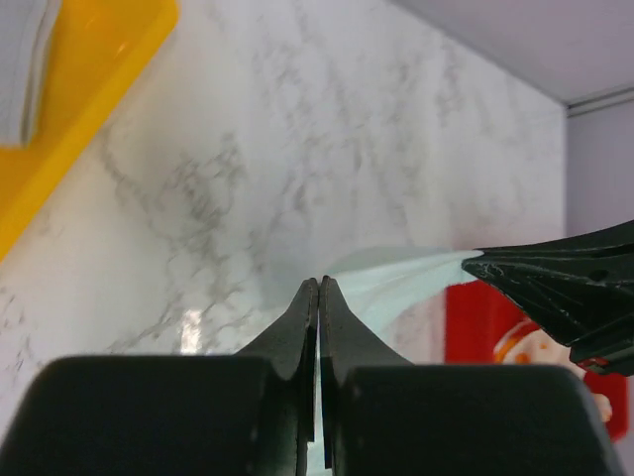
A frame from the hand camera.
> Less than 430 mm from the camera: is that where the spot at (469, 227) is? (Y/N)
N
> What's the length of the vector from the cloth near (396, 283) to the yellow tray near (89, 89) in millimeters? No need to be exact.
243 mm
> What distance is the yellow tray near (89, 89) from the camera at in millimeters? No need to be exact.
264 mm
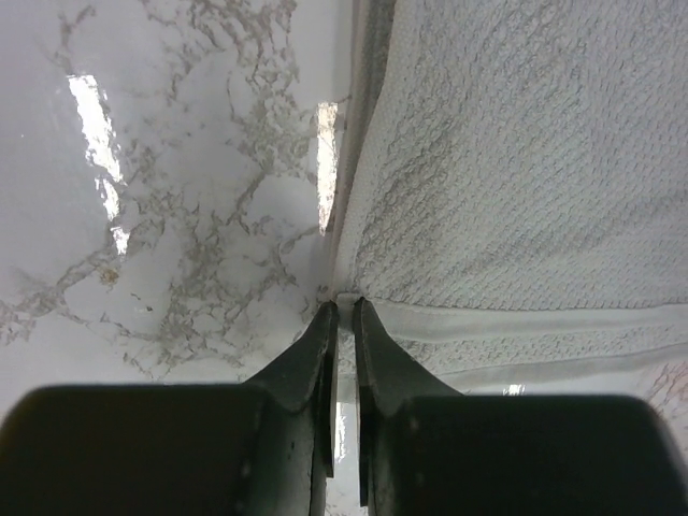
> Less than 70 mm from the camera: is that where the towel near (516, 161) is? (Y/N)
N
> What's the length of the vector from the spot at (668, 100) to the towel near (516, 161) in millimeters? No need to be exact.
62 mm
> What distance is the spot at (106, 221) from the camera at in millimeters? No need to be exact.
114 mm
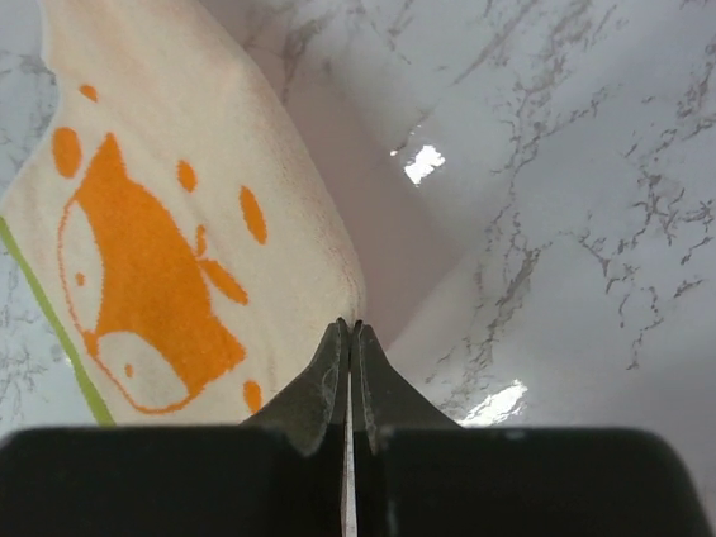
> Less than 350 mm from the camera: is that where the spot at (549, 243) is? (Y/N)
Y
> What's the length of the vector from the glossy marble tabletop near (426, 162) to the cream towel near (183, 256) in millimeters? No need to be exact.
140 mm
> What distance is the cream towel near (183, 256) from the camera at in millimeters? No need to be exact.
266 mm
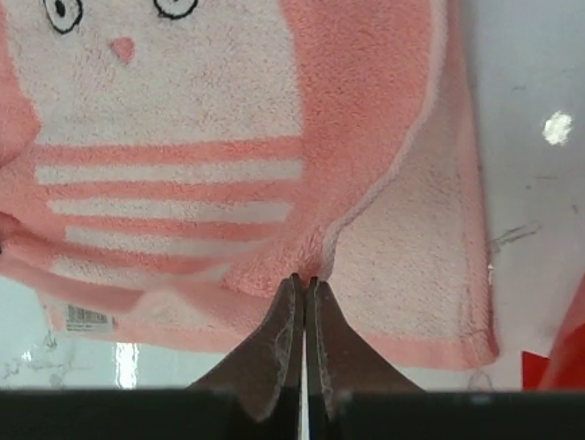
> Less than 510 mm from the camera: is that where the pink towel near (220, 96) is? (Y/N)
Y
> What's the length of the vector from the spot at (326, 116) to the pink towel near (220, 96) in millimeters? No need to be exact.
43 mm
> What distance is the spot at (143, 280) from the camera at in millimeters? No need to be exact.
253 mm
